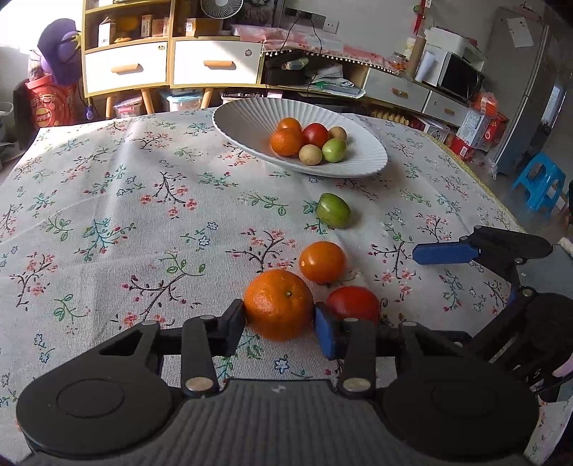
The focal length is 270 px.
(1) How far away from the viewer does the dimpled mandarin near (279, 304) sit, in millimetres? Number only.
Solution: 140
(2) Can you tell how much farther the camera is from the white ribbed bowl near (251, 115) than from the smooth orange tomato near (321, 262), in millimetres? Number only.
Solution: 138
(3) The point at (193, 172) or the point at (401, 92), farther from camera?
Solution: point at (401, 92)
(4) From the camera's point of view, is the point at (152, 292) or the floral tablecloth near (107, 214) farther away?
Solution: floral tablecloth near (107, 214)
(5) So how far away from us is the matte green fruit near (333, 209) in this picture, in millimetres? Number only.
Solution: 227
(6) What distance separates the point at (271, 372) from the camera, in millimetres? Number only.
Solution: 146
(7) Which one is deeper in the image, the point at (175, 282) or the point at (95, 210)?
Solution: point at (95, 210)
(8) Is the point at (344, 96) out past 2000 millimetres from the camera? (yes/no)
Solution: no
